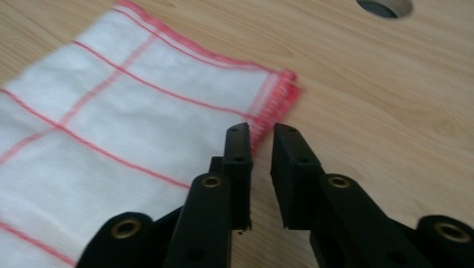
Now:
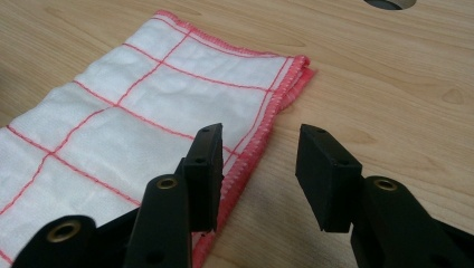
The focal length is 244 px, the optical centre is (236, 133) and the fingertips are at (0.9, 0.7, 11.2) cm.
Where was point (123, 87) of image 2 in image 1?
[69, 102]
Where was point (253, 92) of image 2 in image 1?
[230, 117]
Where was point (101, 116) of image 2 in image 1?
[34, 145]
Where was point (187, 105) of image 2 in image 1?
[149, 130]
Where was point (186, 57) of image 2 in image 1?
[152, 64]
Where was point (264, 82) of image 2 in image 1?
[243, 103]
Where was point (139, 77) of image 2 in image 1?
[90, 89]
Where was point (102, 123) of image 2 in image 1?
[35, 155]
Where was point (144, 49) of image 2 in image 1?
[100, 51]
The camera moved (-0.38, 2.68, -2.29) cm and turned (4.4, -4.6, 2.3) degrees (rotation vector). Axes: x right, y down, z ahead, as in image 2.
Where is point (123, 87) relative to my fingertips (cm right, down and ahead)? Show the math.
Same point in image 1: (69, 102)
Lens distortion: small
Without the rotation = (69, 102) rotated by (-4.4, 4.6, -2.3) degrees = (96, 128)
Parallax in y = 128 - 87 = 41 px
Pixels from centre = 128 - 133 = -5 px
Depth = (focal length * move down - pixels from centre * move ahead) / parallax = (244 * 2.68 - (-5) * (-2.29)) / 41 = (653.92 - 11.45) / 41 = 642.47 / 41 = 15.7 cm
Right of the camera = (x - centre x) * depth / focal length = (123 - 236) * 15.7 / 244 = -7.3 cm
Down from the camera = (y - centre y) * depth / focal length = (87 - 133) * 15.7 / 244 = -3.0 cm
From the fingertips = (right, down, depth) - fingertips = (-7.3, -3.0, 15.7) - (0.9, 0.7, 11.2) = (-8.2, -3.7, 4.5) cm
Between the fingers? no
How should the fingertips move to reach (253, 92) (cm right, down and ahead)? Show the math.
Same point in image 1: (230, 117)
Lens distortion: small
Without the rotation = (230, 117) rotated by (-4.4, 4.6, -2.3) degrees = (249, 136)
Parallax in y = 136 - 92 = 44 px
Pixels from centre = 136 - 133 = 3 px
Depth = (focal length * move down - pixels from centre * move ahead) / parallax = (244 * 2.68 - 3 * (-2.29)) / 44 = (653.92 - (-6.87)) / 44 = 660.79 / 44 = 15.0 cm
Right of the camera = (x - centre x) * depth / focal length = (253 - 236) * 15.0 / 244 = 1.0 cm
Down from the camera = (y - centre y) * depth / focal length = (92 - 133) * 15.0 / 244 = -2.5 cm
From the fingertips = (right, down, depth) - fingertips = (1.0, -2.5, 15.0) - (0.9, 0.7, 11.2) = (0.1, -3.2, 3.8) cm
Between the fingers? no
